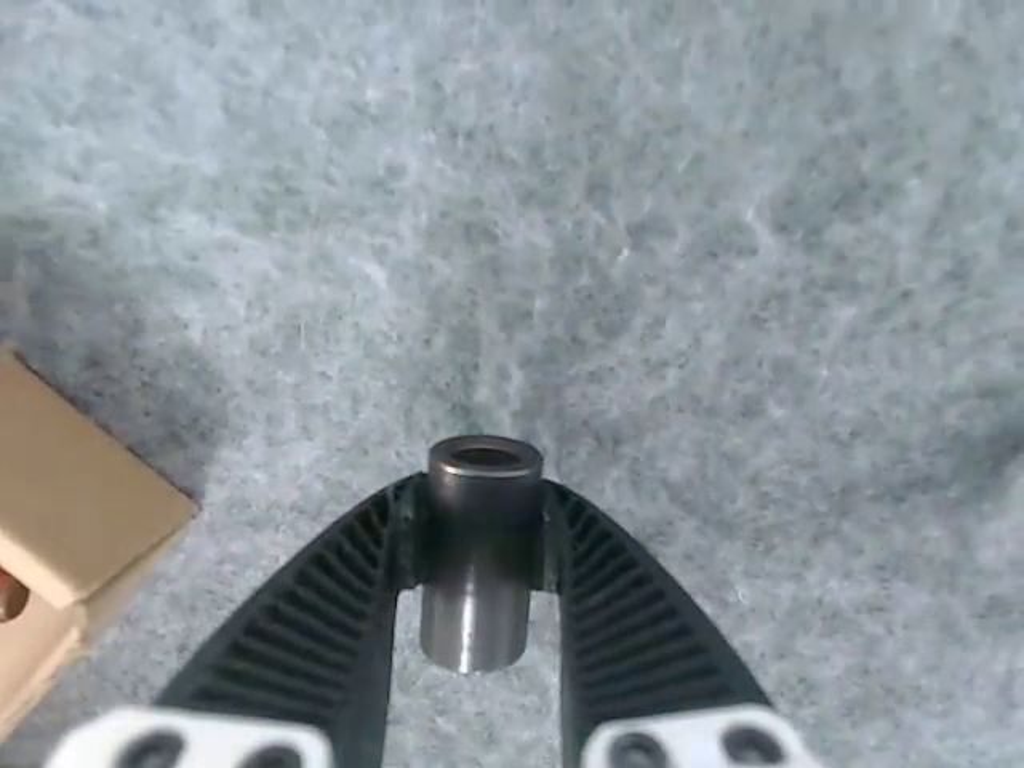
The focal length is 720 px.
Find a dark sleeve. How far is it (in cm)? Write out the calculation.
Position in the image: (482, 552)
Opposite edges: (471, 670), (498, 437)
Apparent span = sqrt((498 - 471)^2 + (670 - 437)^2) = 235 px
Physical span: about 3.9 cm
Depth = focal length * physical span / apparent span = 720 * 3.9 / 235 = 11.9 cm
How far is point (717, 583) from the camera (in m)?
0.142
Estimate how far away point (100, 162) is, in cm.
13.7
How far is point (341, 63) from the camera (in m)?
0.128
